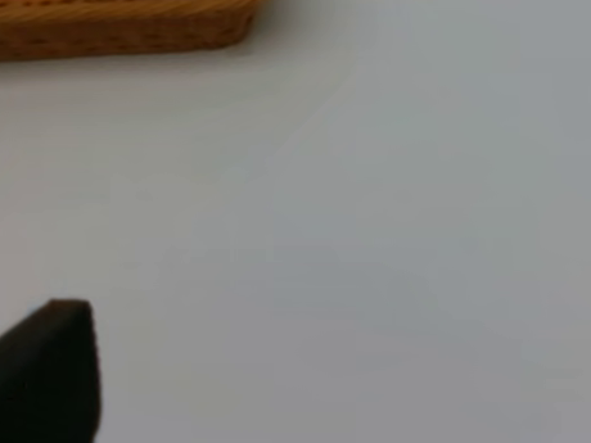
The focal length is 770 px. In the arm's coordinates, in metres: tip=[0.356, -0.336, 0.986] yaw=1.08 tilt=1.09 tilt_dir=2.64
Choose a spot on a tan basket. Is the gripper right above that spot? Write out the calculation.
Tan basket: pixel (139, 19)
Where the gripper would land: below the picture
Gap right in the picture ≈ -0.134 m
Gap up in the picture ≈ 0.318 m
Picture right, in the arm's axes = (cos(yaw), sin(yaw)) = (cos(1.08), sin(1.08)) = (0.471, 0.882)
Picture up, in the arm's axes = (-sin(yaw), cos(yaw)) = (-0.882, 0.471)
Move = gap right × picture right + gap up × picture up = -0.134 × (0.471, 0.882) + 0.318 × (-0.882, 0.471) = (-0.344, 0.032) m
New position = tip + move = (0.356, -0.336) + (-0.344, 0.032) = (0.012, -0.304) m
Length of the move = √((-0.344)² + 0.032²) = 0.345 m
Lined up (within 0.02 m)? 0.345 ≥ 0.02, so no
